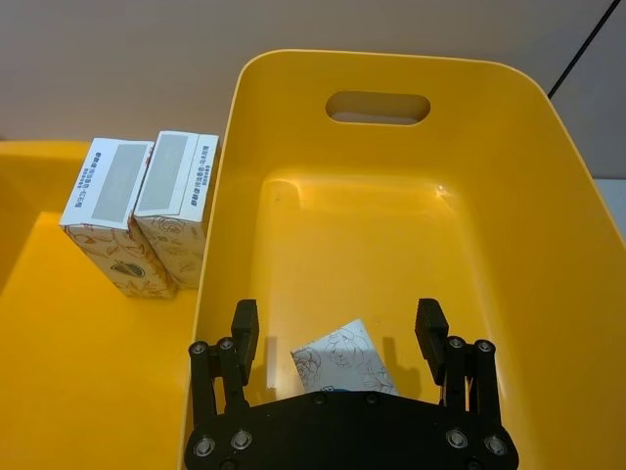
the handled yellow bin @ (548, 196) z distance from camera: 9.6 in
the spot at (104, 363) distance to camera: 10.0 in
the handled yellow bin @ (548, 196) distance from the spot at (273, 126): 7.8 in
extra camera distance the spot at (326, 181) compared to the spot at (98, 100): 2.2 in
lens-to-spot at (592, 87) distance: 11.3 in
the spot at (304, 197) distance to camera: 13.3 in
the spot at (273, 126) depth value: 11.8 in
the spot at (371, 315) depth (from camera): 11.3 in
